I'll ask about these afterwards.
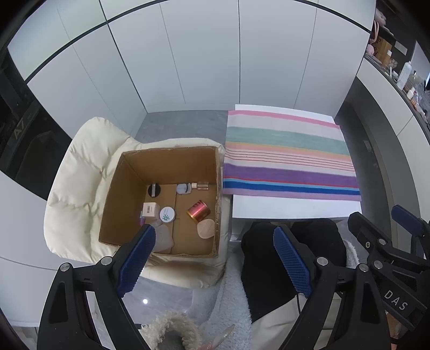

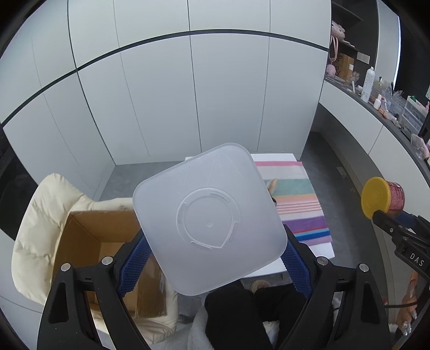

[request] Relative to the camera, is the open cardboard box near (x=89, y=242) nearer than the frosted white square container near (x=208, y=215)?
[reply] no
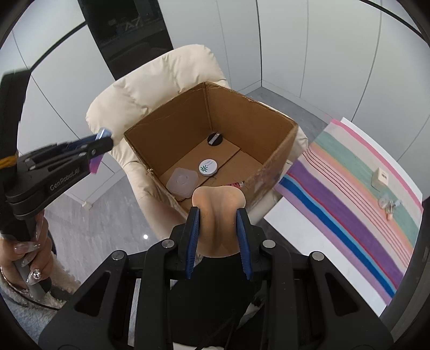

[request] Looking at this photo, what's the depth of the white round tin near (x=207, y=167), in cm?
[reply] about 50 cm
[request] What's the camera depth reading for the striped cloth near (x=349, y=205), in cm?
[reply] about 34 cm
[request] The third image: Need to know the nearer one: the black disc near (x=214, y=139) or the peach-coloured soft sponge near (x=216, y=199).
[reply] the peach-coloured soft sponge
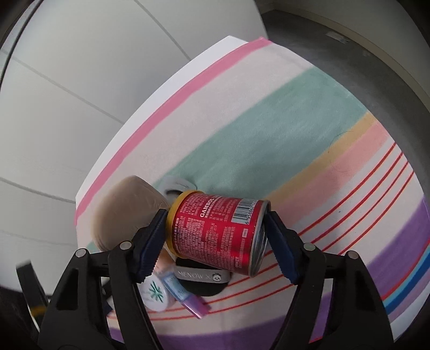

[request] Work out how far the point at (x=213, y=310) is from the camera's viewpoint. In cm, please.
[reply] about 11 cm
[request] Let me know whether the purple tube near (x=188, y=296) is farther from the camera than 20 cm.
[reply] no
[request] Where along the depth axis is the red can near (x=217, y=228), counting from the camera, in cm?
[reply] about 9 cm
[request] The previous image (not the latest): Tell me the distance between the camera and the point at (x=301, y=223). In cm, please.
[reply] about 35 cm
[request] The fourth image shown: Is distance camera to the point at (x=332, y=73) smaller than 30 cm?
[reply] no
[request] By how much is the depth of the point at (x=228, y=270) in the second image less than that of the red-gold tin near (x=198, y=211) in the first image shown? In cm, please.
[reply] 42 cm
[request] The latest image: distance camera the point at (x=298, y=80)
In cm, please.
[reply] about 14 cm
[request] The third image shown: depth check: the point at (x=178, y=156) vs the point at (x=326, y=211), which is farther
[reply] the point at (x=178, y=156)
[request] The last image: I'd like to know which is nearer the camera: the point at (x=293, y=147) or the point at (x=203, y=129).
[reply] the point at (x=293, y=147)
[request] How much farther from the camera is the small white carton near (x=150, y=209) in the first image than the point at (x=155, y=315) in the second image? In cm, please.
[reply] 22 cm
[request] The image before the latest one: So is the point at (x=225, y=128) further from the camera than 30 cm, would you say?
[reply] yes
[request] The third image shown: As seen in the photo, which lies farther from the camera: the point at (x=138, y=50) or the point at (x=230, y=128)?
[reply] the point at (x=138, y=50)
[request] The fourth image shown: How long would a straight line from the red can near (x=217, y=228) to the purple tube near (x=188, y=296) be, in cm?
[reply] about 9 cm
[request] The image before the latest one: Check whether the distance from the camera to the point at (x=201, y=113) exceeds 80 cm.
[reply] no
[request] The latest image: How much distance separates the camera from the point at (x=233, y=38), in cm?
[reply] about 20 cm
